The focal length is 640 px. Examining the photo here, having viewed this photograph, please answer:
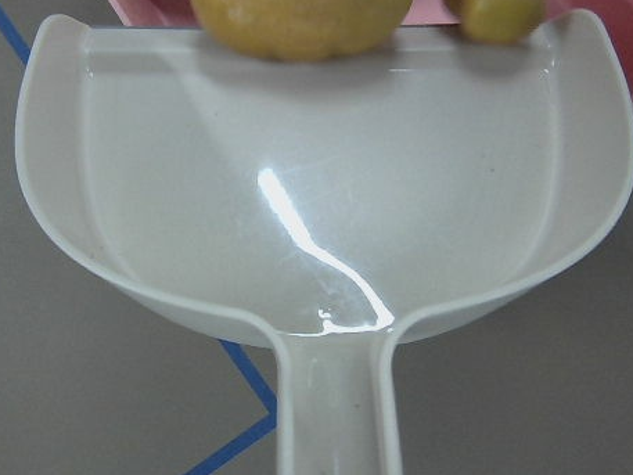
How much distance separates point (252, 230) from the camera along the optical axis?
0.755ft

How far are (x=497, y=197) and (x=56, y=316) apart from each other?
0.326m

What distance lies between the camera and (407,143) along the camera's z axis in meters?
0.246

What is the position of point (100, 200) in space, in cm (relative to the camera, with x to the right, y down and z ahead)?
(-7.8, -1.4, 23.0)

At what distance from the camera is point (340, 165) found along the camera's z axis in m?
0.241

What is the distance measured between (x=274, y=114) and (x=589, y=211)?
0.117m

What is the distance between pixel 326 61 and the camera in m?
0.256

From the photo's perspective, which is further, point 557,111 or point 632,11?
point 632,11

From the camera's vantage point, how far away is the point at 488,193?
0.239 metres

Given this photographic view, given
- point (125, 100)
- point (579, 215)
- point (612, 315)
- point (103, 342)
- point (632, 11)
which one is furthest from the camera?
point (103, 342)

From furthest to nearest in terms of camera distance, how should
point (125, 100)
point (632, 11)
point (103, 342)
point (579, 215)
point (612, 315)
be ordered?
1. point (103, 342)
2. point (612, 315)
3. point (632, 11)
4. point (125, 100)
5. point (579, 215)

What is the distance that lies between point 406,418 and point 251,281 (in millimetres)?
234

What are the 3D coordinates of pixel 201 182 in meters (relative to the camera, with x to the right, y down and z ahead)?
(-0.042, -0.020, 0.236)

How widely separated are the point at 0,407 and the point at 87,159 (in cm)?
28.9

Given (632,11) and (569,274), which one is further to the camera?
(569,274)

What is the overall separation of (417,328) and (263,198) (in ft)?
0.287

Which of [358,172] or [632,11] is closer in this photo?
[358,172]

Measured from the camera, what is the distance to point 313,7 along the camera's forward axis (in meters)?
0.232

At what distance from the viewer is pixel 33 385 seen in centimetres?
44.1

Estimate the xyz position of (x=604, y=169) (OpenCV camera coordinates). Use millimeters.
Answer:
(98, -23, 223)

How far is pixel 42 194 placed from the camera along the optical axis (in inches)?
7.96

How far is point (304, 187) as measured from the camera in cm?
23.7

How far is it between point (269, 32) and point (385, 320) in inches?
4.44
